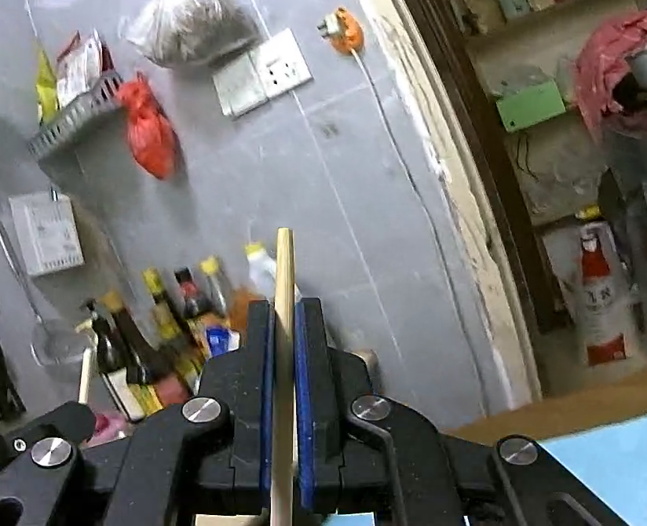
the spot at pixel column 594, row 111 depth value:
1448 mm
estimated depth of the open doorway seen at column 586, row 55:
1409 mm
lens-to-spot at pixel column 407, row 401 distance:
846 mm
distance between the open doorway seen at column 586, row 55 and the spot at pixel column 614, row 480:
1558 mm
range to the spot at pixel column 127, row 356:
824 mm
